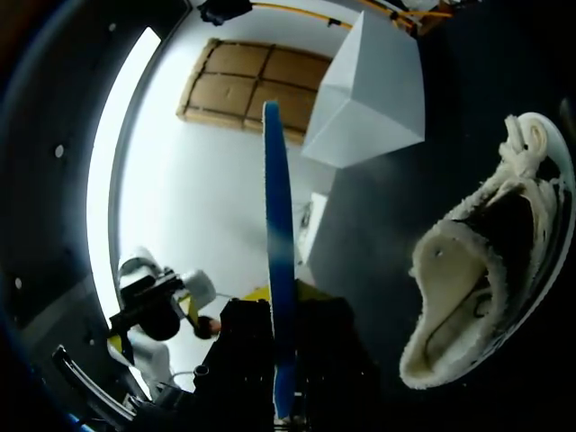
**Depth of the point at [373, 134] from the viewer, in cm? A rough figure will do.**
Approximately 29 cm.

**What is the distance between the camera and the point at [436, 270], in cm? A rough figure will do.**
Roughly 10 cm.

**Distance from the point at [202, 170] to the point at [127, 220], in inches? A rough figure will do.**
Close to 43 in.

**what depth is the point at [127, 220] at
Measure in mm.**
The camera is 1483 mm from the point at [127, 220].

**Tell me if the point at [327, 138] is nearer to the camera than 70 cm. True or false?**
True.

